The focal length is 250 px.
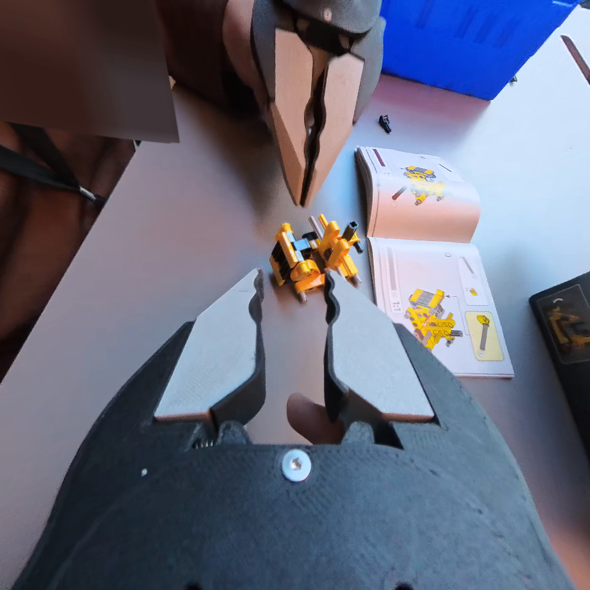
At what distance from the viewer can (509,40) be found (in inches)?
10.99

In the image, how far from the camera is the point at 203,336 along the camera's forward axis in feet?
0.284

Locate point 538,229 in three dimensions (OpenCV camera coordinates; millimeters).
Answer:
(249, -67, 253)

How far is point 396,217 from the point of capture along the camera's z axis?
0.221 metres

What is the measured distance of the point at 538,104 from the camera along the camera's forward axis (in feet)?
1.150

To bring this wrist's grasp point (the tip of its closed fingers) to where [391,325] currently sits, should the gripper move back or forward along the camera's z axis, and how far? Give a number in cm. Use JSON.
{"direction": "back", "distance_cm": 6.0}

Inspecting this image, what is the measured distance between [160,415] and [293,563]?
43 millimetres

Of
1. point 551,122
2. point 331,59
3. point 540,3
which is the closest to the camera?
point 331,59

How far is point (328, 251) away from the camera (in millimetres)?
180

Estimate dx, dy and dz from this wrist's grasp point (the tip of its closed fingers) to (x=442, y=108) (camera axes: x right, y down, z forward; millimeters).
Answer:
(192, -228, 168)

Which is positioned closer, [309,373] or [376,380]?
[376,380]

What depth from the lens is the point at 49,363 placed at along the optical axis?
0.159 meters

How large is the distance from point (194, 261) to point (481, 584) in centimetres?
20.7

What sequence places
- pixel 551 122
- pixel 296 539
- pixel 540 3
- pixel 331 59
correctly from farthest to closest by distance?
pixel 551 122
pixel 540 3
pixel 331 59
pixel 296 539

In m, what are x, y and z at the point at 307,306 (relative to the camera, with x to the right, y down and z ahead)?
(0.009, 0.009, 0.193)

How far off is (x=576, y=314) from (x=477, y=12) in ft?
1.077

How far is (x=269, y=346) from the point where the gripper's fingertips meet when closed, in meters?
0.060

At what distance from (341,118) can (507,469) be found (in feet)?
0.651

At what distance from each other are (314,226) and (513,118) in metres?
0.355

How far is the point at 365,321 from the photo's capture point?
9.5 centimetres

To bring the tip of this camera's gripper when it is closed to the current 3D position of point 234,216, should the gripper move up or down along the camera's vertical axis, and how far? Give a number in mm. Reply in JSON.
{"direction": "up", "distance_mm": 56}

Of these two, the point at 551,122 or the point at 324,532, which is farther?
the point at 551,122

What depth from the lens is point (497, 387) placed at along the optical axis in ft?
0.603

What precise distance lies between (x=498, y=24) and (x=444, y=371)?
41.2 cm

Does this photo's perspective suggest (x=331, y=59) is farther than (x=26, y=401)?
Yes

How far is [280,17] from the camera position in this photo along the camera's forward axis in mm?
153

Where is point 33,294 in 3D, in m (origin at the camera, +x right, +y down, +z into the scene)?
(-0.228, 0.000, 0.215)
